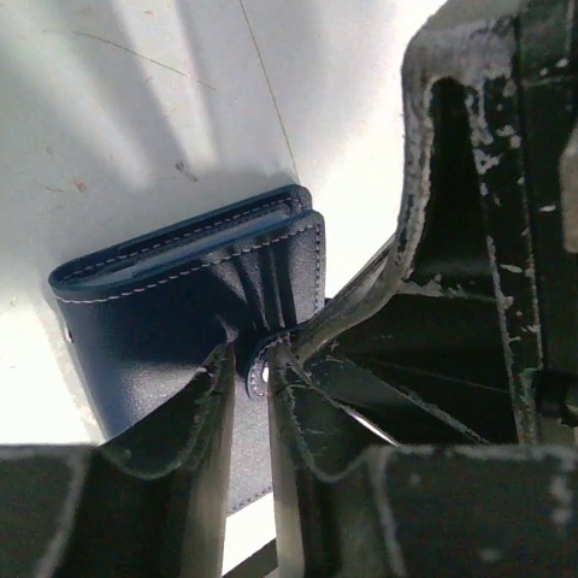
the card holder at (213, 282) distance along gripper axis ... 1.0 centimeters
